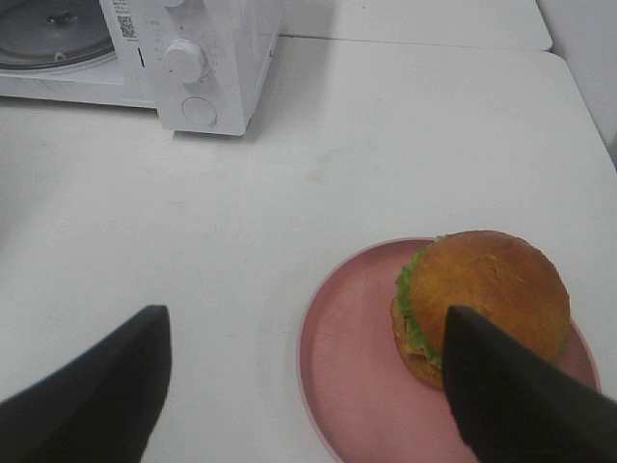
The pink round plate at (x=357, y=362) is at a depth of 0.355 m.
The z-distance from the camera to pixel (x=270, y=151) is 0.531 m.
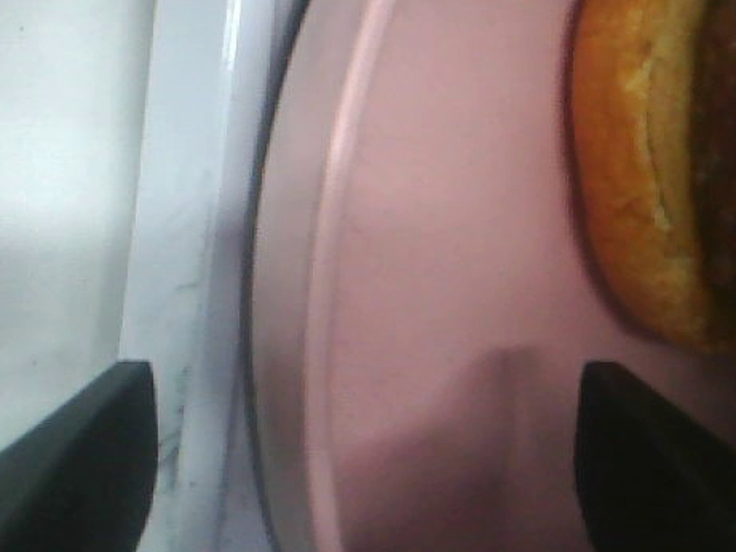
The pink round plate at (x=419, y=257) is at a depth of 0.137 m.
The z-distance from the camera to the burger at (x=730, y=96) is 0.129 m.
